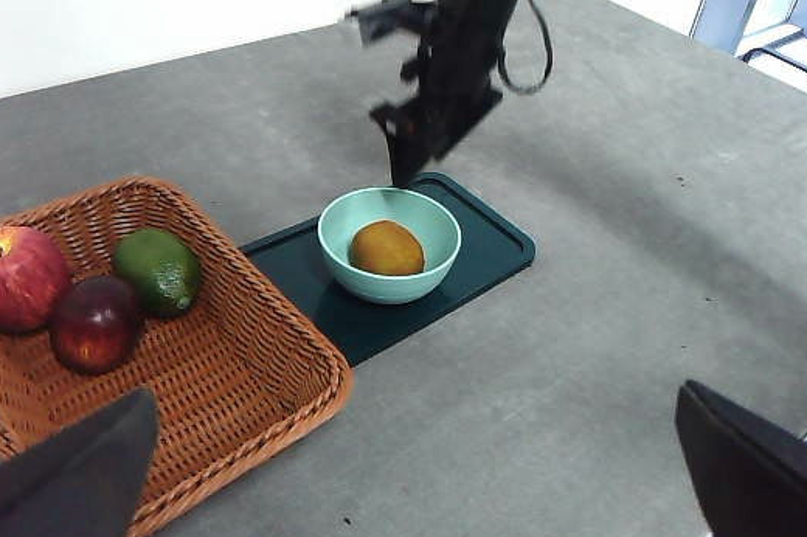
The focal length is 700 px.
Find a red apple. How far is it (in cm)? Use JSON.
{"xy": [13, 278], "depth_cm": 48.5}
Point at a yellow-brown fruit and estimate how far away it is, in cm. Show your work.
Position in the image: (388, 249)
Edge pixels: (351, 248), (421, 248)
Apparent size = 421 - 351 = 70 px
Physical size: about 6.0 cm
Distance = focal length * physical size / apparent size = 700 * 6.0 / 70 = 60.0 cm
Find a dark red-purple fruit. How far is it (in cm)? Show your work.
Position in the image: (93, 326)
Edge pixels: (74, 369), (119, 279)
Apparent size = sqrt((119 - 74)^2 + (369 - 279)^2) = 101 px
Physical size: about 6.7 cm
Distance = focal length * physical size / apparent size = 700 * 6.7 / 101 = 46.4 cm
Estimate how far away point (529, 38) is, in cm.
106.6
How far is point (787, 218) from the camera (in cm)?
77.1
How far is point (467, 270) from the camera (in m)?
0.65
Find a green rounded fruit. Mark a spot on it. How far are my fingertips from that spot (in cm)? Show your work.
Where the fingertips would meet: at (425, 404), depth: about 12.3 cm
Green rounded fruit: at (159, 272), depth: about 52.1 cm
Forward = object depth - fingertip depth = 52.1 - 12.3 = 39.8 cm
Right of the fingertips: about -19.4 cm
Down from the fingertips: about -0.2 cm
Total distance = sqrt(forward^2 + right^2 + down^2) = sqrt(39.8^2 + (-19.4)^2 + (-0.2)^2) = 44.3 cm
